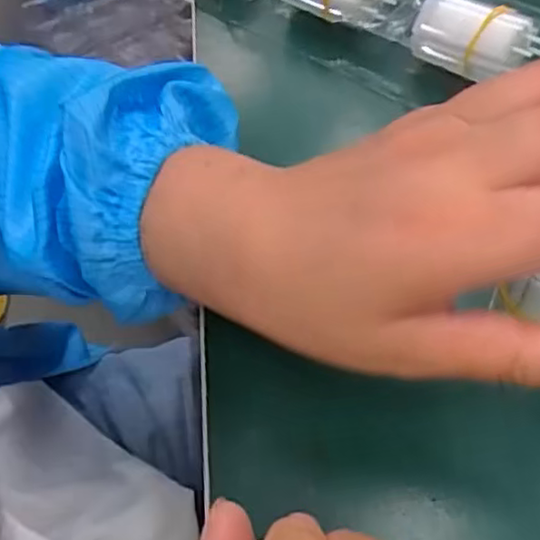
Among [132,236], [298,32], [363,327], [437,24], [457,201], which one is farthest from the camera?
[298,32]

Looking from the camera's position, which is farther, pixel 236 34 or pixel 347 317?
pixel 236 34

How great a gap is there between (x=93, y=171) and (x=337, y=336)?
11.3 cm

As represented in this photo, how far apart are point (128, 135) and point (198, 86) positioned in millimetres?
50

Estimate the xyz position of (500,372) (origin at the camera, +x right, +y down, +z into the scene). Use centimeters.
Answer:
(6.8, 3.0, 19.0)

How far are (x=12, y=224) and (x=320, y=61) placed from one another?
0.214m

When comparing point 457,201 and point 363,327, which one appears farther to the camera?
point 363,327

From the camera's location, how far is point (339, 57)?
0.389 meters

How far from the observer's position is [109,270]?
0.837 feet

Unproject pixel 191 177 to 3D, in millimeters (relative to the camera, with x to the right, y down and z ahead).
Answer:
(-28, -34, 242)

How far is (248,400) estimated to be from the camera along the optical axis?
0.267 metres

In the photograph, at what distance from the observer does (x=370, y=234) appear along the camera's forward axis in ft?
0.593

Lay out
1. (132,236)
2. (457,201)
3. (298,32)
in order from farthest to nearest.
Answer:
1. (298,32)
2. (132,236)
3. (457,201)

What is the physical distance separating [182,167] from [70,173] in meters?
0.042

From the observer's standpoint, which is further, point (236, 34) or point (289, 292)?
point (236, 34)

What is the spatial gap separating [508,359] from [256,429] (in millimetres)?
116

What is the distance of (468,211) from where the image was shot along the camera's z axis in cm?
17.2

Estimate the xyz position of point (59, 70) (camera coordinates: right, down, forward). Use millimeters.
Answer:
(-88, -85, 282)

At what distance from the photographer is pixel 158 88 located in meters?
0.282

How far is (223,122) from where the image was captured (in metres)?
0.306

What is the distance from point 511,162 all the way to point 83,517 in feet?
0.814

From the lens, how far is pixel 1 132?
0.917 ft

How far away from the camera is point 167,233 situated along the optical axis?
232mm
